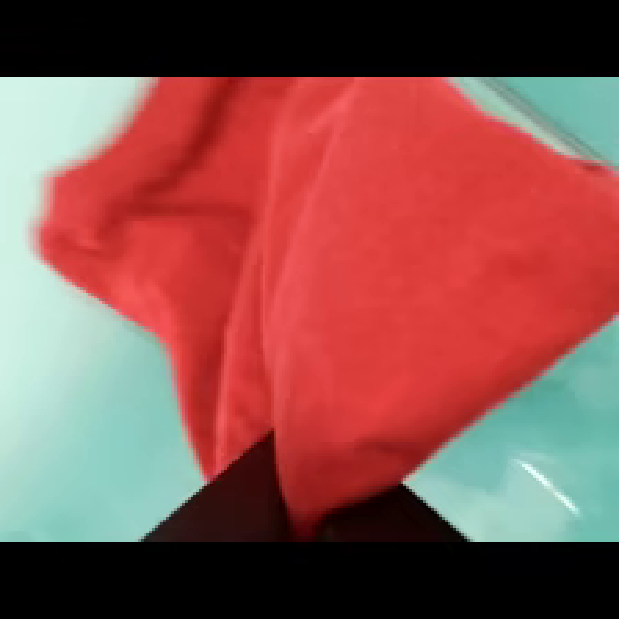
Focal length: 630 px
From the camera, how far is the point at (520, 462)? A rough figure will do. 311 millimetres
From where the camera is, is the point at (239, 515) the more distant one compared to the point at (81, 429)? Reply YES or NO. NO
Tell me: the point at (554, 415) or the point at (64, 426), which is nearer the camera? the point at (554, 415)
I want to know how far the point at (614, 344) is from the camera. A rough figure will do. 298 millimetres
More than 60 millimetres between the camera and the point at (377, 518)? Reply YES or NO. YES
